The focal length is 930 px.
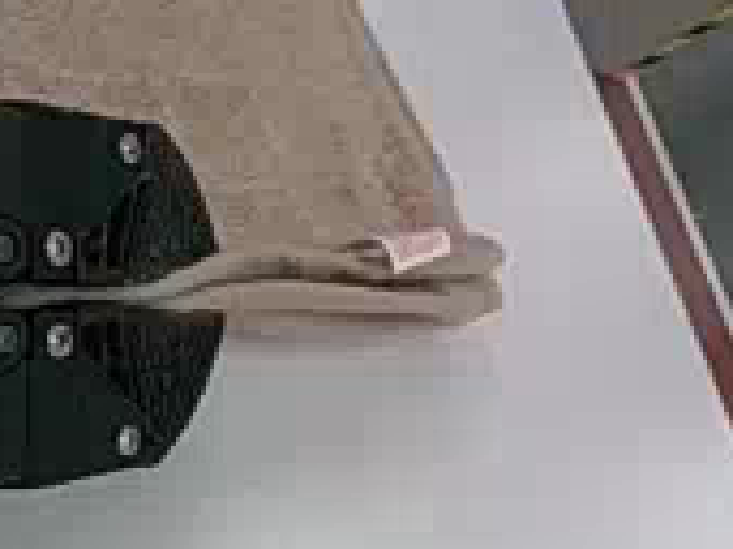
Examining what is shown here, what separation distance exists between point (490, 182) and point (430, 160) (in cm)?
4.3

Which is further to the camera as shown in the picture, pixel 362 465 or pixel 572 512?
pixel 572 512

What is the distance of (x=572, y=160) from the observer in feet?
1.373

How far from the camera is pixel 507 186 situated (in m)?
0.368

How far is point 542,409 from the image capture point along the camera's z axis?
0.320m

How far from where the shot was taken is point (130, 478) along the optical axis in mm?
211

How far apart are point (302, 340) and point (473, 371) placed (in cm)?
6.7

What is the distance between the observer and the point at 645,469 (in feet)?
1.154

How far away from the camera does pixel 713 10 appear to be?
102.01 inches

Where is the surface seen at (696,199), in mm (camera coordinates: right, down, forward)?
(1149, -264, 3111)

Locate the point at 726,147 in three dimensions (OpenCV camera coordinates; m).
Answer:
(1.474, -0.523, 3.640)

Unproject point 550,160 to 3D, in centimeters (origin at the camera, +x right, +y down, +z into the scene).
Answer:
(8.2, -5.0, 40.4)

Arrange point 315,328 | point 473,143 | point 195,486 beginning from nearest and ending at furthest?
point 195,486 → point 315,328 → point 473,143

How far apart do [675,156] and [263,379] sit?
10.175 ft

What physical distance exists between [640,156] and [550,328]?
2.624 m

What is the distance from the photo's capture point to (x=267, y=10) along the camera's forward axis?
0.301 meters

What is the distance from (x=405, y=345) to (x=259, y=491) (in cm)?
7.7

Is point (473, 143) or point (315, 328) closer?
point (315, 328)

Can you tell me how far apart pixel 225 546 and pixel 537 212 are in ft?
0.682

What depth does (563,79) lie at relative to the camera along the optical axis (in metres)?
0.449

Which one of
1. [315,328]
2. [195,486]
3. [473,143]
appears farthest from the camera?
[473,143]

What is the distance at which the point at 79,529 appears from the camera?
199 millimetres
